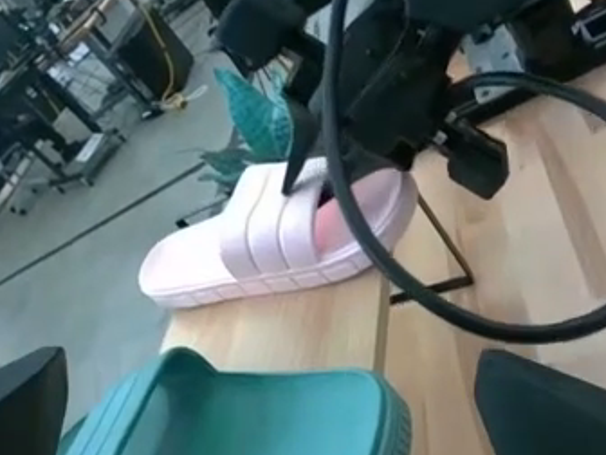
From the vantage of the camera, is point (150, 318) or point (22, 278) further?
point (22, 278)

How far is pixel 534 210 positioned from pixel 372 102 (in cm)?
30.7

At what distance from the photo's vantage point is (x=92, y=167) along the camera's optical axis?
435.8 centimetres

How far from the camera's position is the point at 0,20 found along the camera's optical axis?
13.645 ft

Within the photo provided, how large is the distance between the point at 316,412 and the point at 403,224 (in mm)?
144

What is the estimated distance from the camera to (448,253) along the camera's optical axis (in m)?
0.57

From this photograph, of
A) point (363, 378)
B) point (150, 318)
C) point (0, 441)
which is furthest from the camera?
point (150, 318)

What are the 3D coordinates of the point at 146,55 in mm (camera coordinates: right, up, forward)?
(-1165, 1277, 4316)

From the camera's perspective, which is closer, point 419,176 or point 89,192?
point 419,176

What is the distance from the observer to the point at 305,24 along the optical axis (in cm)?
35.8

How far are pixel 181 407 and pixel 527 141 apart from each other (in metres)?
0.44

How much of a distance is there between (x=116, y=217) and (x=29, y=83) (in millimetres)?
1448

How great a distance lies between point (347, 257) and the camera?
0.38 meters

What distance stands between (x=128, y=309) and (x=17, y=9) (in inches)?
112.01

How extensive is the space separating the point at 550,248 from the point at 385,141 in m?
0.26

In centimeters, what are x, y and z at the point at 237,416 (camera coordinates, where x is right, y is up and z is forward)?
(-3.7, -10.6, 31.9)

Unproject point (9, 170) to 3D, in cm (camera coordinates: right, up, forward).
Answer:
(-234.7, 46.3, 444.7)

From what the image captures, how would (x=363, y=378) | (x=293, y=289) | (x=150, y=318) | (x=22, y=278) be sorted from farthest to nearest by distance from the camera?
(x=22, y=278) > (x=150, y=318) > (x=293, y=289) > (x=363, y=378)

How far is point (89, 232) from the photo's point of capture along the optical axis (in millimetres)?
3653

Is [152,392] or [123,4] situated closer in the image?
[152,392]

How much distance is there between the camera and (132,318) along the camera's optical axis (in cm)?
257.9

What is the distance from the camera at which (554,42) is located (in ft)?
2.05

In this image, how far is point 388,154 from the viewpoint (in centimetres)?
34.2
